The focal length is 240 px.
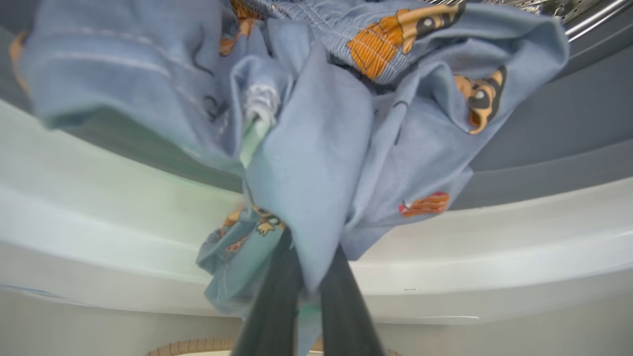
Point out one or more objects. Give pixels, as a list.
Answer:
- blue garment [316, 162]
- grey gasket [544, 124]

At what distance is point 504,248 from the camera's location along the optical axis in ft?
0.43
